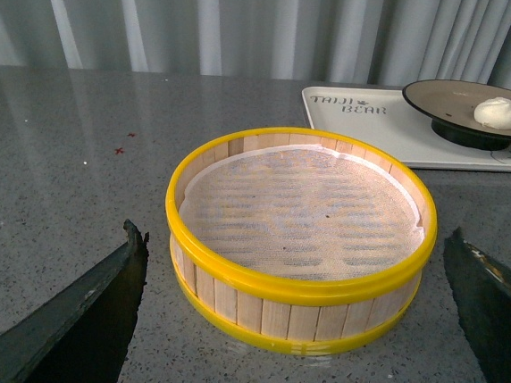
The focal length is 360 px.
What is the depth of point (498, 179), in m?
0.452
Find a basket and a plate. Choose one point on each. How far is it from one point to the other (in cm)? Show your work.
Basket: pixel (285, 303), depth ~ 21.2 cm
Plate: pixel (448, 101), depth ~ 58.3 cm
Offset in the image plane ~ 35.5 cm
Depth offset = 58.3 - 21.2 = 37.1 cm
Distance = sqrt(offset in the image plane**2 + depth offset**2) = sqrt(35.5**2 + 37.1**2) = 51.3 cm
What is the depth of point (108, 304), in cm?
7.6
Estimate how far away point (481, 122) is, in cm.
50.8
